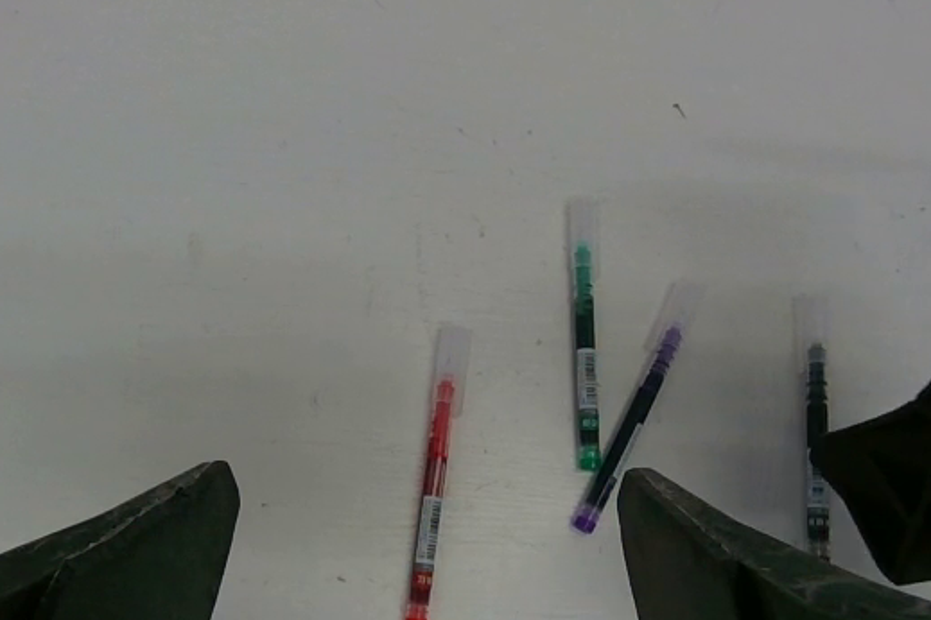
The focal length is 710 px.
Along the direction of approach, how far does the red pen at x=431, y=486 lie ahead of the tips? 0.090 m
